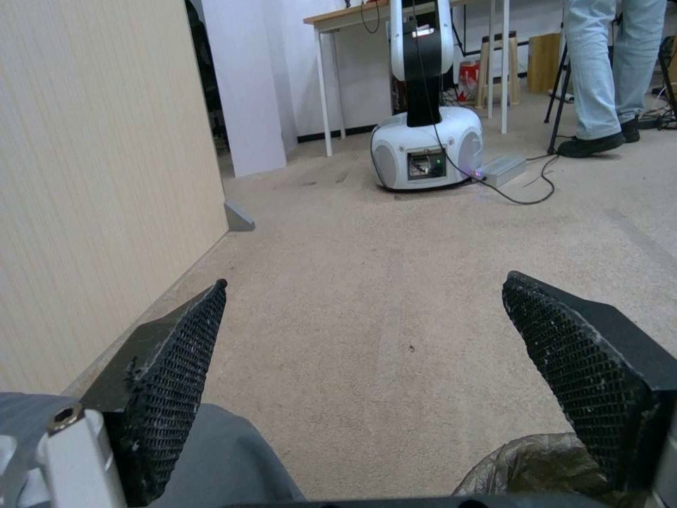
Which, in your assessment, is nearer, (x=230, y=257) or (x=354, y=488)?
(x=354, y=488)

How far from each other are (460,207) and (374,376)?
0.867 metres

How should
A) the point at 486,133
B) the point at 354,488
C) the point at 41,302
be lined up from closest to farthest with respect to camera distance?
the point at 354,488, the point at 41,302, the point at 486,133

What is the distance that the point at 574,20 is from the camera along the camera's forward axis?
63.79 inches

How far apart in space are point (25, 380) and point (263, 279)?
25.67 inches

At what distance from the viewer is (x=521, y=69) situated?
10.214 ft

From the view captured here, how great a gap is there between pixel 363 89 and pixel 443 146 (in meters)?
1.489

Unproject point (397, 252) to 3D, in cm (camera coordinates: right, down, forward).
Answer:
(21.7, -1.4, 122.5)

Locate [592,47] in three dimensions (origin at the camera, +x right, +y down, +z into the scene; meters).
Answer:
(1.190, -0.732, 1.578)

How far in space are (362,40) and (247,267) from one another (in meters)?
1.999

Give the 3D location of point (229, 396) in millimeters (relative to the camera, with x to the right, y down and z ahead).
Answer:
(-246, 240, 793)

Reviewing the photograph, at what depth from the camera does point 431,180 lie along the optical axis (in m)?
1.603

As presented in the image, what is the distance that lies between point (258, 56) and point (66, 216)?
1735mm

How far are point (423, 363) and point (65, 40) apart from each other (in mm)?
1068

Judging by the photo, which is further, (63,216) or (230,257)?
(230,257)

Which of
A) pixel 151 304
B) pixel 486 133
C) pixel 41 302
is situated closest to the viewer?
pixel 41 302

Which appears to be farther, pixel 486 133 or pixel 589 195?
pixel 486 133

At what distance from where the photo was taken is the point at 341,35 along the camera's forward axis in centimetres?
273.0

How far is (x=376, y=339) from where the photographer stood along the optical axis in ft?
2.889

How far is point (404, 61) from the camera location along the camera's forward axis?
1494 millimetres

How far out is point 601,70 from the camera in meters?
1.575

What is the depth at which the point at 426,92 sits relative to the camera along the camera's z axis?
1562 millimetres

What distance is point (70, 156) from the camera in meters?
0.870
